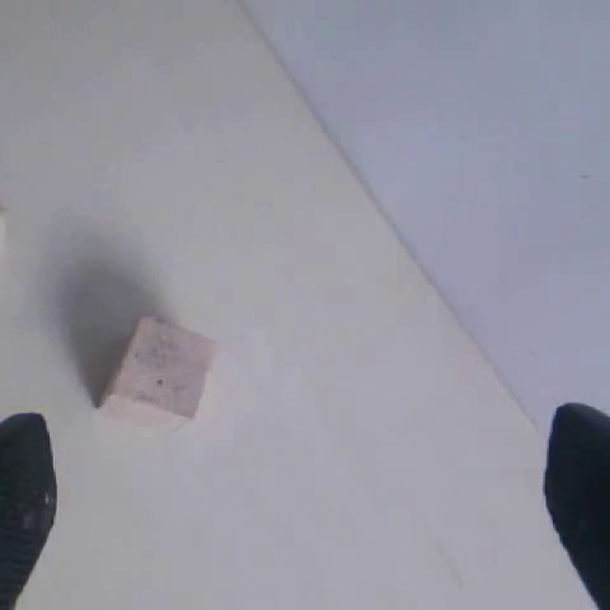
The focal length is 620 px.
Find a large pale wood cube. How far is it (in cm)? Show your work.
Location: (158, 384)
Edges: (143, 423), (177, 326)
Span in pixels = sqrt((177 - 143)**2 + (423 - 326)**2) = 103 px
Actual span ~ 6.4 cm
Distance = focal length * actual span / span in pixels = 620 * 6.4 / 103 = 38.5 cm
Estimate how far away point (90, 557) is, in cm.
36.2
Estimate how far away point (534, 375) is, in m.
0.51
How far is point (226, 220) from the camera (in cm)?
48.0
